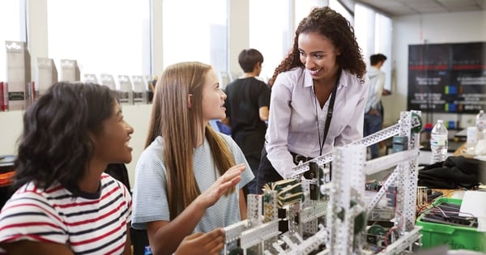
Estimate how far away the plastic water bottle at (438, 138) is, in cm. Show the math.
Edges: (439, 119), (438, 162)
Real size: about 29.7 cm
Size in the image = sqrt((439 - 438)^2 + (162 - 119)^2) = 43 px
Focal length: about 490 px
Distance = focal length * real size / size in the image = 490 * 29.7 / 43 = 338.4 cm
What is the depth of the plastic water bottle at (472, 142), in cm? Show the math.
Edges: (472, 126), (471, 154)
Real size: about 22.0 cm
Size in the image = sqrt((472 - 471)^2 + (154 - 126)^2) = 28 px
Distance = focal length * real size / size in the image = 490 * 22.0 / 28 = 385.0 cm
